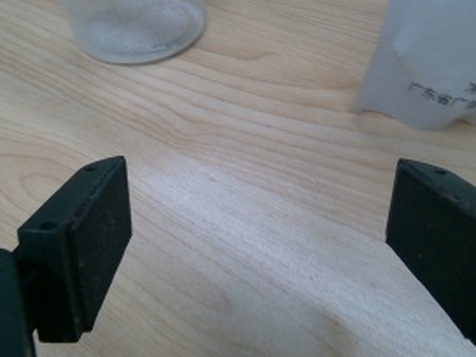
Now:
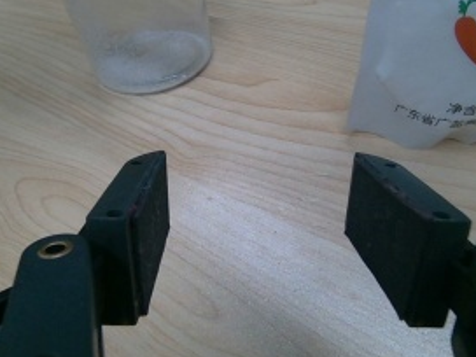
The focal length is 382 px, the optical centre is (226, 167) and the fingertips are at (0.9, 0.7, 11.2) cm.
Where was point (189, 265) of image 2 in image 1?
[194, 251]
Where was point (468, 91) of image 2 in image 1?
out of view
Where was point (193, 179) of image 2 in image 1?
[192, 157]
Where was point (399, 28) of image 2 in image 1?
out of view
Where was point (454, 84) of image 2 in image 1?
out of view
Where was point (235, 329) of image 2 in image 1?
[249, 321]
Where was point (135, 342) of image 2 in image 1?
[138, 337]
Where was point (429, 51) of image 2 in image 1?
[457, 25]
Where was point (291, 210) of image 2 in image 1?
[301, 193]
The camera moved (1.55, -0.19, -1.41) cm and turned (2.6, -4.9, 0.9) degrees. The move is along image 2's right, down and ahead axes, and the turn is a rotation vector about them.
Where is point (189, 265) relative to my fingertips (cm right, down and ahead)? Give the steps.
Match in image 1: (194, 251)
Lens distortion: small
Corrected for the turn = (194, 251) rotated by (-2.6, 4.9, -0.9) degrees = (228, 269)
Parallax in x = 228 - 189 = 39 px
Pixels from centre = 228 - 226 = 2 px
Depth = (focal length * move right - pixels from centre * move ahead) / parallax = (382 * 1.55 - 2 * (-1.41)) / 39 = (592.1 - (-2.82)) / 39 = 594.92 / 39 = 15.3 cm
Right of the camera = (x - centre x) * depth / focal length = (189 - 226) * 15.3 / 382 = -1.5 cm
Down from the camera = (y - centre y) * depth / focal length = (265 - 167) * 15.3 / 382 = 3.9 cm
Offset = (right, down, depth) - fingertips = (-1.5, 3.9, 15.3) - (0.9, 0.7, 11.2) = (-2.4, 3.2, 4.1) cm
Is that point where the fingertips would close? no
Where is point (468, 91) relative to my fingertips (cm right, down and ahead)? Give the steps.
Match in image 1: out of view, so can't triangulate
Depth ~ 14.6 cm
Right of the camera = (x - centre x) * depth / focal length = (468 - 226) * 14.6 / 382 = 9.2 cm
Down from the camera = (y - centre y) * depth / focal length = (91 - 167) * 14.6 / 382 = -2.9 cm
Offset = (right, down, depth) - fingertips = (9.2, -2.9, 14.6) - (0.9, 0.7, 11.2) = (8.3, -3.6, 3.4) cm
Is that point where the fingertips would close? no
